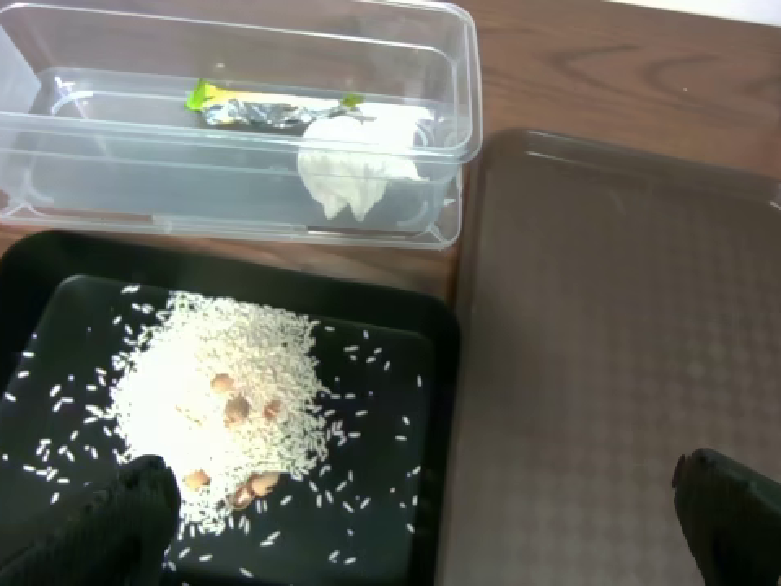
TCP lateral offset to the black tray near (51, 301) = Left 24cm.
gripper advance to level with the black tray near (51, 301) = 23cm.
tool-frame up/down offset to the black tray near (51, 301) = Down 8cm.
